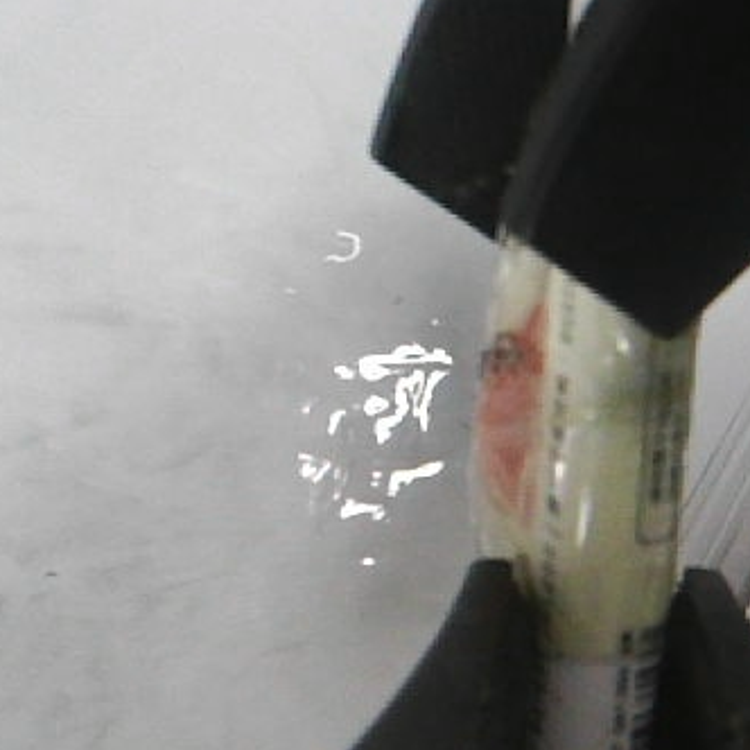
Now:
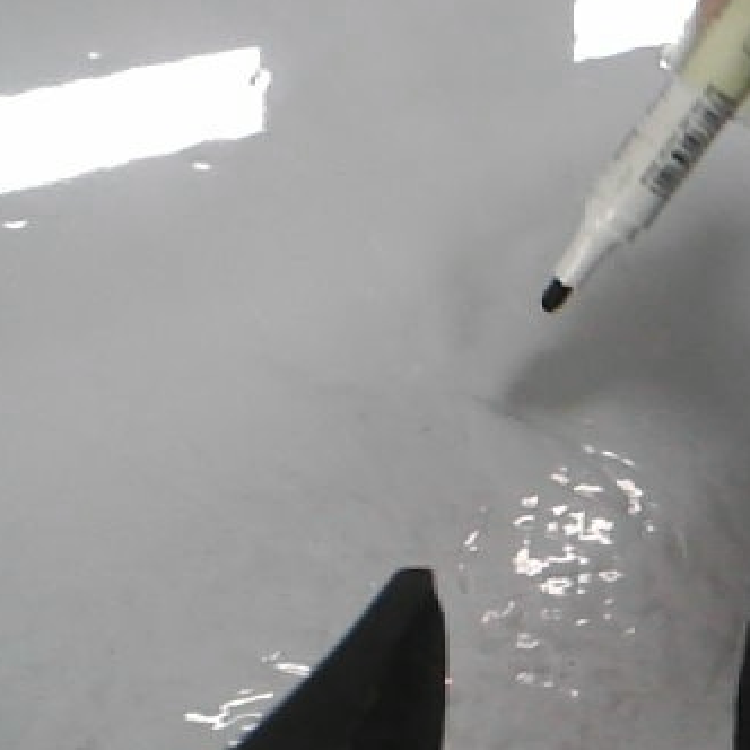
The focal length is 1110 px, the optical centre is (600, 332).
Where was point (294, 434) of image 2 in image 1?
out of view
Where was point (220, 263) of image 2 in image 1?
out of view
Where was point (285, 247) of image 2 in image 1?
out of view
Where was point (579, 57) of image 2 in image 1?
out of view
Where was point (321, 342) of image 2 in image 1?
out of view
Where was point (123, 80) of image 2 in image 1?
out of view
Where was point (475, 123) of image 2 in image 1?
out of view
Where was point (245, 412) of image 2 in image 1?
out of view
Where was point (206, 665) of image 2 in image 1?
out of view
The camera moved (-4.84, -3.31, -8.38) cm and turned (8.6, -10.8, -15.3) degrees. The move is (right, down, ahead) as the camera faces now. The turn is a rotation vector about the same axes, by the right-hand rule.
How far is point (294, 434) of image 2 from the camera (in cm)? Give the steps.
In image 1: out of view, so can't triangulate
Depth by eye ≈ 21.9 cm
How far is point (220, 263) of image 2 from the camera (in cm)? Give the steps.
In image 1: out of view, so can't triangulate
Depth by eye ≈ 22.4 cm
